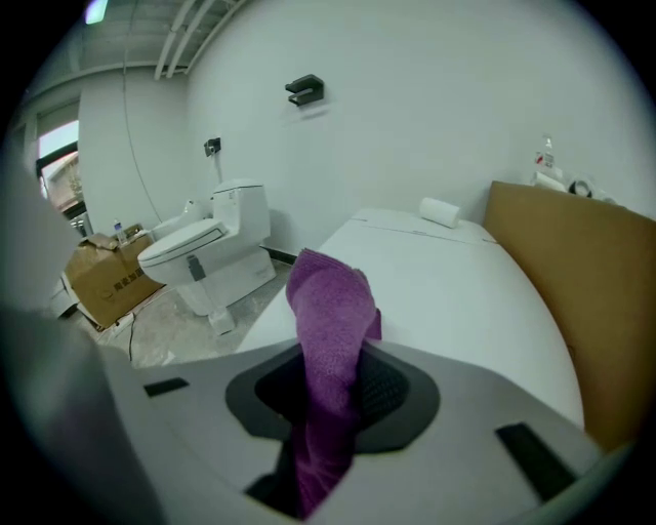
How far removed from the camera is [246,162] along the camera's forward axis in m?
0.939

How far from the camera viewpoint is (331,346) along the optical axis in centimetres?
7.8

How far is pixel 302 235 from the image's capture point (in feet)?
3.186

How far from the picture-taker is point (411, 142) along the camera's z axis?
470 millimetres

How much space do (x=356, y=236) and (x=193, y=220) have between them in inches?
72.62

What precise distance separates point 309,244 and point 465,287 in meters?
0.888

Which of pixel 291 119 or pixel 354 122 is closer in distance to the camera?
pixel 354 122

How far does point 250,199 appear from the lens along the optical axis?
0.704 meters

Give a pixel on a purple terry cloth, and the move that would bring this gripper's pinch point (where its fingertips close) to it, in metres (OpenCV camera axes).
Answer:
(330, 307), offset (0.006, -0.027, -0.021)

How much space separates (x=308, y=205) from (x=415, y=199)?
0.562 metres

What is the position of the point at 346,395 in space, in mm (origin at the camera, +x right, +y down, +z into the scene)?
(9, 78, 73)

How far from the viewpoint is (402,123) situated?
1.474 ft

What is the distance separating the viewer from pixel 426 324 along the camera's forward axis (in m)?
0.133

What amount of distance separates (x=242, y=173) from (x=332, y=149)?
81.1cm

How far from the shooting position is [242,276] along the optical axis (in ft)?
2.694

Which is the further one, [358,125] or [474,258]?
[358,125]

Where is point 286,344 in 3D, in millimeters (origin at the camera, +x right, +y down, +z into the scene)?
(-28, 51, 86)

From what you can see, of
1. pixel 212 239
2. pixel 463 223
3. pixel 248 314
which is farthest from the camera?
pixel 248 314
